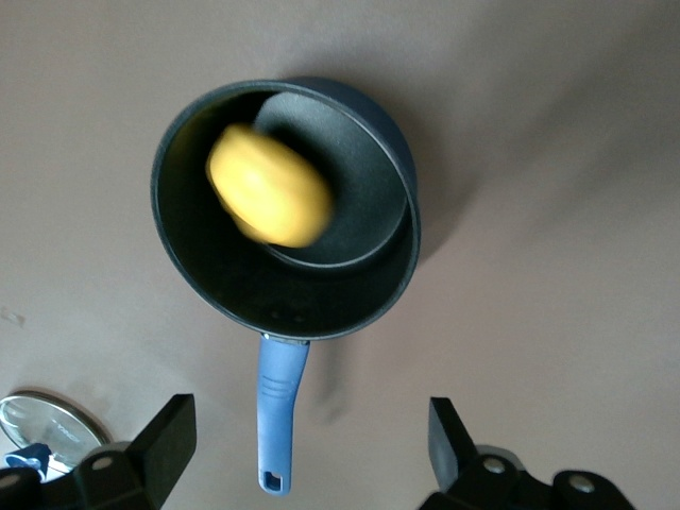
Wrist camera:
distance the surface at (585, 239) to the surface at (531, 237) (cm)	4
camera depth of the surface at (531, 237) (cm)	31
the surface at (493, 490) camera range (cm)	10
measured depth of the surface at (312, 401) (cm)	44
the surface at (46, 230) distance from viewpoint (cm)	42
